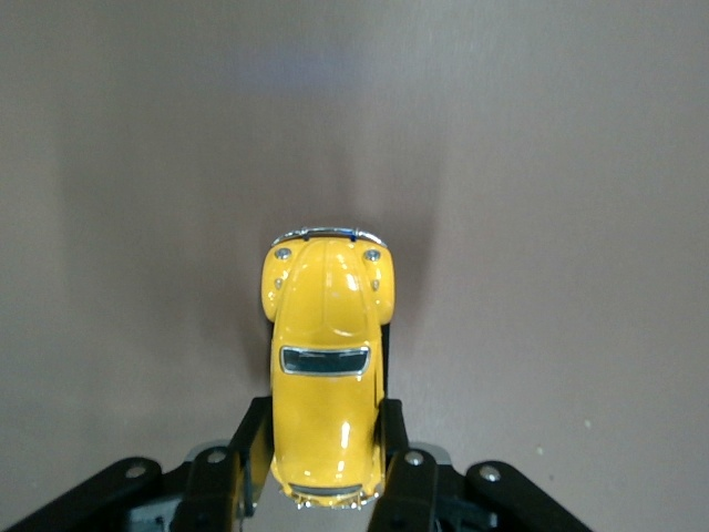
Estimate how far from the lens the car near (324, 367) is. Roughly 0.138 m
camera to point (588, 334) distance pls Roughly 0.175 m
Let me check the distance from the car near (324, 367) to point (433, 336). Roughly 0.054 m
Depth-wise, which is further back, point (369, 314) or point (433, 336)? Point (433, 336)
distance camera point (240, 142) Roughly 0.155 m
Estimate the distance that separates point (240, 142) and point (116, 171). Roughly 0.047 m
